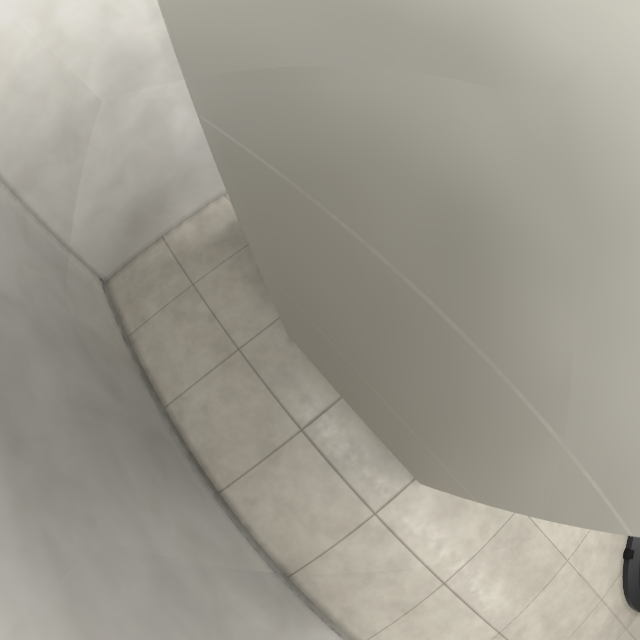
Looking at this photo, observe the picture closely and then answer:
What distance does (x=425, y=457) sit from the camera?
3.118 feet

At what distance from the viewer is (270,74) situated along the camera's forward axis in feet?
0.999

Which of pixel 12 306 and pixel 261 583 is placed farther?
pixel 261 583

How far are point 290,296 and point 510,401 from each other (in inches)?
31.60

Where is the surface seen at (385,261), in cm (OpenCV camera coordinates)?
(8.4, -7.5, 40.4)

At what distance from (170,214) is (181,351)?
42.46 inches

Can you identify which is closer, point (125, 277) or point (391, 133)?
point (391, 133)

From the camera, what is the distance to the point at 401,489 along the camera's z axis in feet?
4.880

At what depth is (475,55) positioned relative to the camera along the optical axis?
13.2cm

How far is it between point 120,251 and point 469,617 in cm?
333.5

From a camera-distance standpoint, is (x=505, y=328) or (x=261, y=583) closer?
(x=505, y=328)

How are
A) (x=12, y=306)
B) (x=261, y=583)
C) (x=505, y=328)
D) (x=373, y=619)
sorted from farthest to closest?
1. (x=373, y=619)
2. (x=261, y=583)
3. (x=12, y=306)
4. (x=505, y=328)

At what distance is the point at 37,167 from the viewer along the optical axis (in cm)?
118.9

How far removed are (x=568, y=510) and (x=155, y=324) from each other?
2.222 metres

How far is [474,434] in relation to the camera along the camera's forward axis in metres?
0.505

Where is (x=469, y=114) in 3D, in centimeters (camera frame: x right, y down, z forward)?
(10.0, -13.7, 16.9)

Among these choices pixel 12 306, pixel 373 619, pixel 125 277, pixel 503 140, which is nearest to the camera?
pixel 503 140

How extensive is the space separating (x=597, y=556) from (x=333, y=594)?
172.3cm

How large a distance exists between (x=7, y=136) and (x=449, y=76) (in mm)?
2055

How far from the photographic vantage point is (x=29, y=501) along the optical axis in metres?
0.447

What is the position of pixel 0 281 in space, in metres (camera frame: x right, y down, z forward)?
(-1.218, -0.147, 0.795)

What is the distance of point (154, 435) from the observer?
138.3 centimetres

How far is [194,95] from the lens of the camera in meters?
0.534
